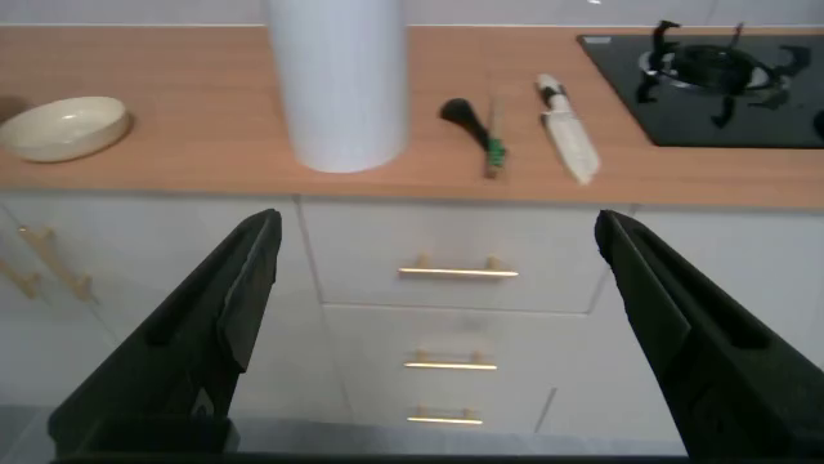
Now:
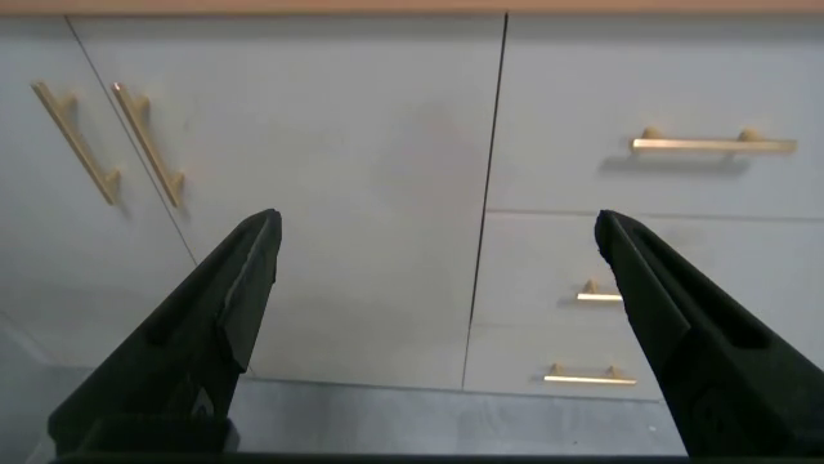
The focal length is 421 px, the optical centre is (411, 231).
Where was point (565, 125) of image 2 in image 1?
[354, 254]
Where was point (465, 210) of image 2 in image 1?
[304, 303]
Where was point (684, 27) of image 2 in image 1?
[409, 203]
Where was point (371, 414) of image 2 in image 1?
[283, 443]
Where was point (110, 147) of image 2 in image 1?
[26, 259]
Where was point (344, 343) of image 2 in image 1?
[247, 388]
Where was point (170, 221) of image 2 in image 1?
[84, 304]
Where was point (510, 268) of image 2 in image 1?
[354, 340]
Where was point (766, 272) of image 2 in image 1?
[552, 344]
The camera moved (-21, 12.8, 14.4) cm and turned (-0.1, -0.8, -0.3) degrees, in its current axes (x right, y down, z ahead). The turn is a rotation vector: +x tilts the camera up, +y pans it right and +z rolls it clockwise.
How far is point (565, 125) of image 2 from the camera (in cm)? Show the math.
Match in image 1: (354, 254)
Lens distortion: small
Without the rotation = (354, 254) rotated by (0.1, 0.8, 0.3) degrees = (360, 253)
Shift in x = 360 − 565 = -205 px
Pixels from centre = 360 − 411 = -51 px
Depth = (focal length × move right − pixels from centre × move ahead) / shift = (421 × (-21) − (-51) × 14.4) / (-205) = (-8841 − (-734.4)) / (-205) = -8106.6 / (-205) = 39.5 cm
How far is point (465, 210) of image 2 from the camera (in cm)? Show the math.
Match in image 1: (304, 303)
Lens distortion: small
Without the rotation = (304, 303) rotated by (0.1, 0.8, 0.3) degrees = (310, 301)
Shift in x = 310 − 465 = -155 px
Pixels from centre = 310 − 411 = -101 px
Depth = (focal length × move right − pixels from centre × move ahead) / shift = (421 × (-21) − (-101) × 14.4) / (-155) = (-8841 − (-1454.4)) / (-155) = -7386.6 / (-155) = 47.7 cm
